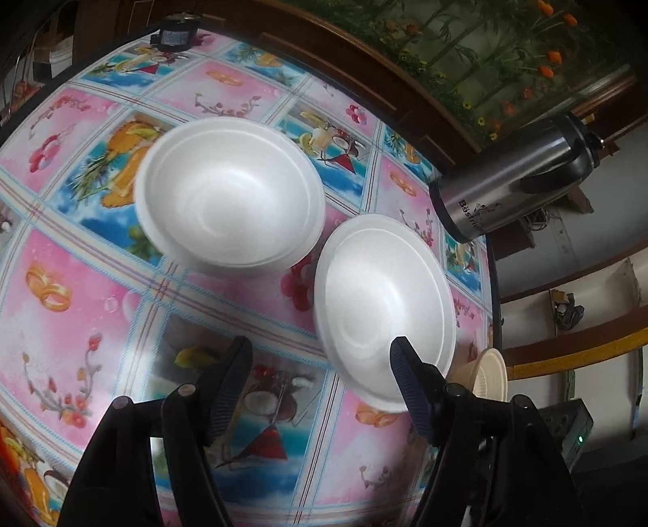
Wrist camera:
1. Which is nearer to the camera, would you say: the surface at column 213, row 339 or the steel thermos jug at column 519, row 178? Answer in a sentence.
In this photo, of the surface at column 213, row 339 and the steel thermos jug at column 519, row 178, the one closer to the camera is the surface at column 213, row 339.
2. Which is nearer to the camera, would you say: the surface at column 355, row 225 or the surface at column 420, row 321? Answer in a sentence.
In this photo, of the surface at column 355, row 225 and the surface at column 420, row 321, the one closer to the camera is the surface at column 355, row 225.
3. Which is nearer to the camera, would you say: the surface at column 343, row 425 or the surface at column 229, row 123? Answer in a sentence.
In this photo, of the surface at column 343, row 425 and the surface at column 229, row 123, the one closer to the camera is the surface at column 229, row 123.
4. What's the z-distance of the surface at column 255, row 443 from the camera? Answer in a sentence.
By my estimate, the surface at column 255, row 443 is 14.0 cm from the camera.
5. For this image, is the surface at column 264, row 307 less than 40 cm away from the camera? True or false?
true
